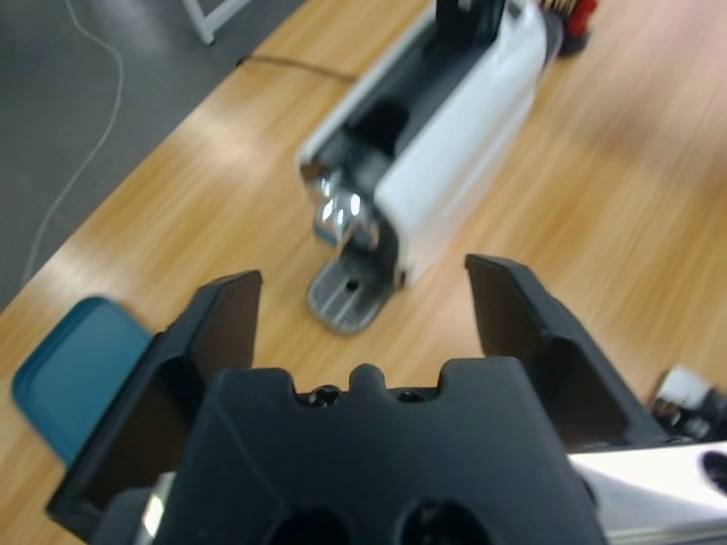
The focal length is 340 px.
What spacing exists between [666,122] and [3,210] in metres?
2.194

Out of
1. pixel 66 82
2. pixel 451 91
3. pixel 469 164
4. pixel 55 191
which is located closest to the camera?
pixel 451 91

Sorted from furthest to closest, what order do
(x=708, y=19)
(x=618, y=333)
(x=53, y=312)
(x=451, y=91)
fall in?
1. (x=708, y=19)
2. (x=53, y=312)
3. (x=618, y=333)
4. (x=451, y=91)

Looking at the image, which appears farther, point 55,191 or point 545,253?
point 55,191

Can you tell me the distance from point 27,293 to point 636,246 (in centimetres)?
76.4

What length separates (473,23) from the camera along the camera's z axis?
0.710 feet

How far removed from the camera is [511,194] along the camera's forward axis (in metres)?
0.423

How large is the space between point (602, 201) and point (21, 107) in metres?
2.386

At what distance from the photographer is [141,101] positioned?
148.0cm

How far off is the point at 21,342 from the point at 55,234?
128.6 cm

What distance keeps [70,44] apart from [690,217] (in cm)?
252.1

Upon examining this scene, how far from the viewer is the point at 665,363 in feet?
1.171

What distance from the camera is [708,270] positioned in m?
0.380

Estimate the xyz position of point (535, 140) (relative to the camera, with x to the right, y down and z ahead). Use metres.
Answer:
(0.217, -0.203, 0.442)

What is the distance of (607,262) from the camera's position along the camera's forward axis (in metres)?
0.392

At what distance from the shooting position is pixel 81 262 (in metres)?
0.437

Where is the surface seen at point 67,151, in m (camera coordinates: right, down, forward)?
(-1.324, -0.625, 1.442)

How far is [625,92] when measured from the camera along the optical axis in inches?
17.89

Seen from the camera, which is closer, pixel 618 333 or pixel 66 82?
pixel 618 333

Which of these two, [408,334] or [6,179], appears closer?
[408,334]

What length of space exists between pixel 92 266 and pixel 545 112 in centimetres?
63.3

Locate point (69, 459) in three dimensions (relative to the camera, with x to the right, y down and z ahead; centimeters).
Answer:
(-34.1, 18.7, 37.3)

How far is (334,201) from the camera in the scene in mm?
224
